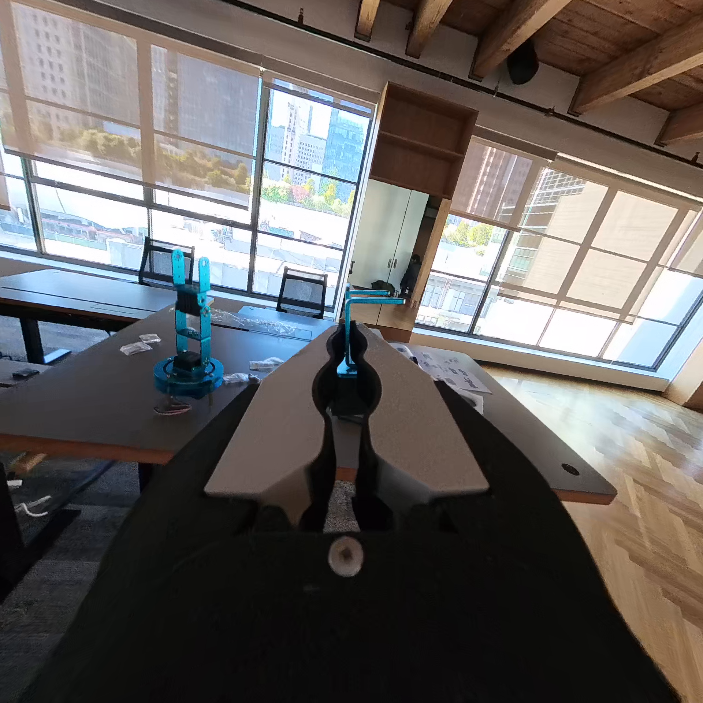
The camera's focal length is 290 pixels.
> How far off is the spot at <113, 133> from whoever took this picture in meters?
The camera is 3.21 meters from the spot at <113, 133>.
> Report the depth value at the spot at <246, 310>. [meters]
2.44 meters from the camera.
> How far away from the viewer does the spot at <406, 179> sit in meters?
Looks like 3.35 meters.
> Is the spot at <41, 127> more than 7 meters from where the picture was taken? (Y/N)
N
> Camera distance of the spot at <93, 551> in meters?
I'd say 1.23 meters.
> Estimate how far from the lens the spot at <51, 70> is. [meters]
Its depth is about 2.95 meters.
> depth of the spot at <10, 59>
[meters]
Close to 2.88 meters.
